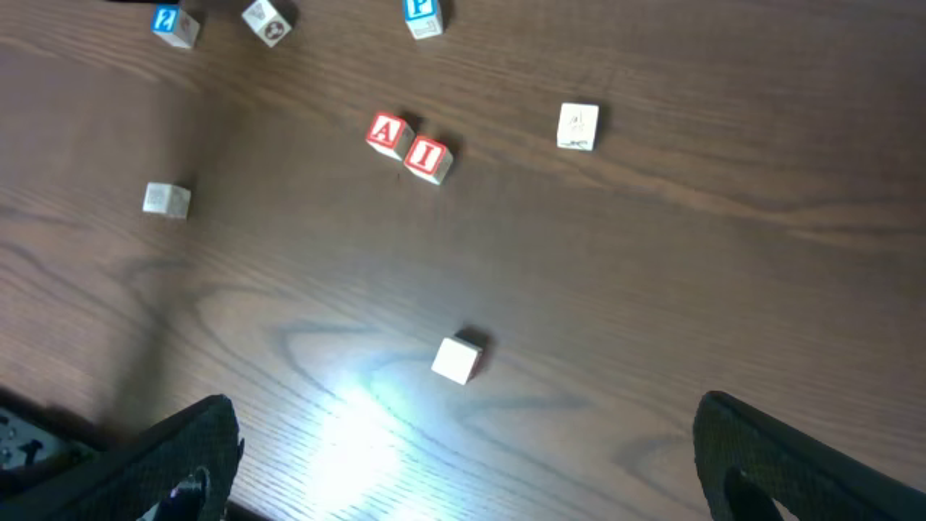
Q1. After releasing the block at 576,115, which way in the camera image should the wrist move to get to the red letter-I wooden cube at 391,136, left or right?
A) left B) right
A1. A

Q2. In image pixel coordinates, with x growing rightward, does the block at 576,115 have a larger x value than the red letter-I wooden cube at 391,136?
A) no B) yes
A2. B

